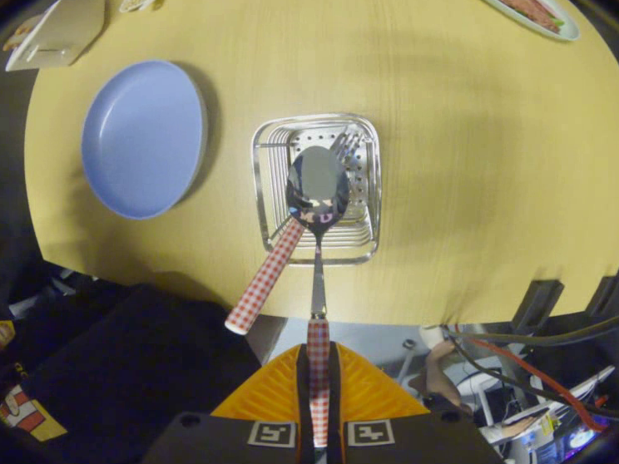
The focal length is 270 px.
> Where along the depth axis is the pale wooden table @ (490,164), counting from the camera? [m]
Roughly 0.220 meters
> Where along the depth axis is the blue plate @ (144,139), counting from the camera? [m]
Roughly 0.268 meters
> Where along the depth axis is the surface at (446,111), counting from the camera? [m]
Roughly 0.212 meters
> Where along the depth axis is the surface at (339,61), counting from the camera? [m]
Roughly 0.214 meters
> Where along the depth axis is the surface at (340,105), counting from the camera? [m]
Roughly 0.231 meters
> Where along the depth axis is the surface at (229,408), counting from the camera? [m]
Roughly 0.075 meters
